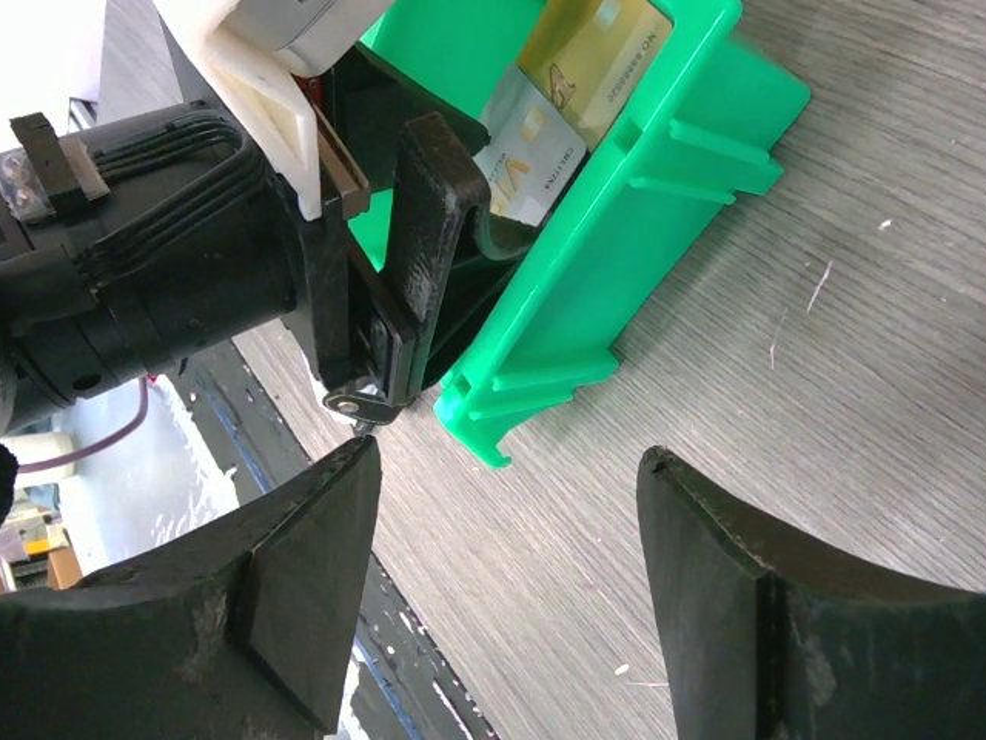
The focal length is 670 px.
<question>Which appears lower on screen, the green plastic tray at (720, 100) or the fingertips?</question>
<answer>the fingertips</answer>
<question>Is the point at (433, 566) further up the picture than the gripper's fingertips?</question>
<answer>no</answer>
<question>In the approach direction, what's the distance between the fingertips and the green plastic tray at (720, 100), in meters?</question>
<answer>0.078 meters</answer>
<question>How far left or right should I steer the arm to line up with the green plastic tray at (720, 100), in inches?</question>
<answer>2.1 inches to the right</answer>
